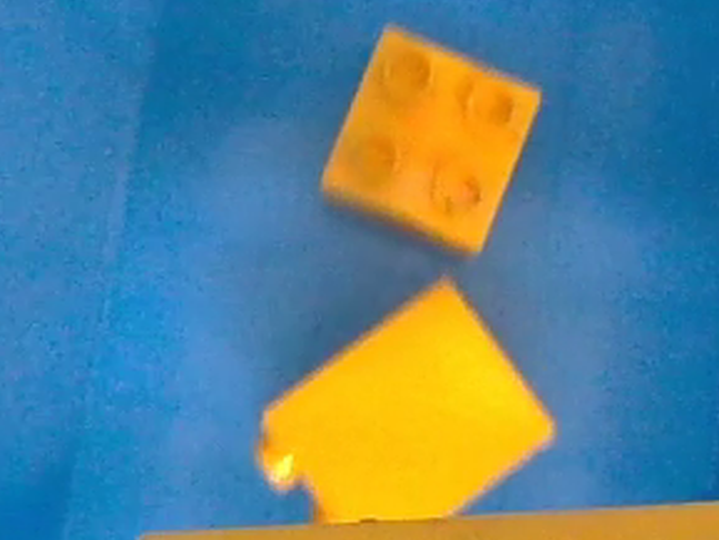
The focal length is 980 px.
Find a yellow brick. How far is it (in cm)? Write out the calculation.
Position in the image: (429, 148)
Opposite edges: (397, 223), (465, 59)
Span in the image = √((465 - 397)² + (223 - 59)²) = 178 px
Actual span ≈ 3.2 cm
Depth = focal length · actual span / span in the image = 980 · 3.2 / 178 = 17.6 cm
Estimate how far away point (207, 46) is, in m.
0.193
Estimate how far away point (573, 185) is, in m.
0.199
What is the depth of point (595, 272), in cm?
19.8
